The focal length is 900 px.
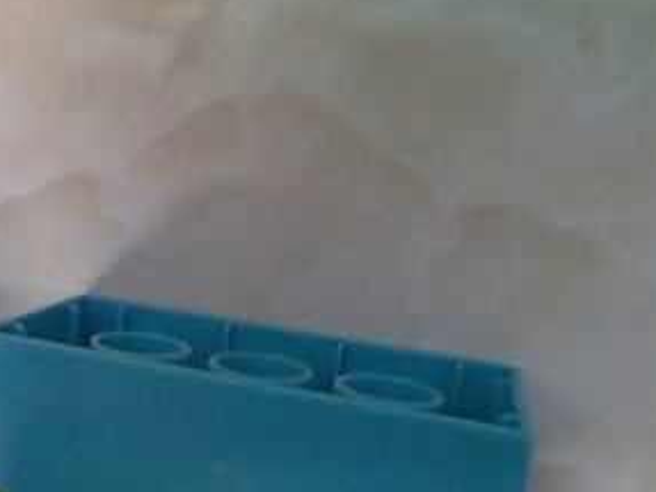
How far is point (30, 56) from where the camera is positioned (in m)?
0.13

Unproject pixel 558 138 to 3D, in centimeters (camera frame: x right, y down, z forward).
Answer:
(2.9, -1.4, 12.1)

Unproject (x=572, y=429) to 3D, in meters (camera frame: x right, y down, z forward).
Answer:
(0.032, 0.024, 0.124)

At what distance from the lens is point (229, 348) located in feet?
0.41

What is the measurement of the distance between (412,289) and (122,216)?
0.04 m

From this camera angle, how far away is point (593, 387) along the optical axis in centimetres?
12.3

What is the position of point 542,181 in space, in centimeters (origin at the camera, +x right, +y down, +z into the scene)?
(2.8, -0.8, 12.2)

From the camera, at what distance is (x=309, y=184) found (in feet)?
0.41

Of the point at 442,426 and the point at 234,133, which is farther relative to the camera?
the point at 234,133

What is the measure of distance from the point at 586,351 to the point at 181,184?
60mm

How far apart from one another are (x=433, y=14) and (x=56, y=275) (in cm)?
6.6

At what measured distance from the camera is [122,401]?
0.10 meters

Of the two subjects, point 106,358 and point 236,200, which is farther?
point 236,200

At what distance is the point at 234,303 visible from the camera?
12.9cm

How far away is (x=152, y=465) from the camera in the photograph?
10.0 cm

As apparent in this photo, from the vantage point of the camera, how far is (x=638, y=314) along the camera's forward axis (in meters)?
0.12

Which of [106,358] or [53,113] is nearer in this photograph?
[106,358]

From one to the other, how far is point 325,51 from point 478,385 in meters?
0.05

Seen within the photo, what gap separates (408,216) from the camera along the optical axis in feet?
0.41

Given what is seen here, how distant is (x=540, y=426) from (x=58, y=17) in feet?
0.29
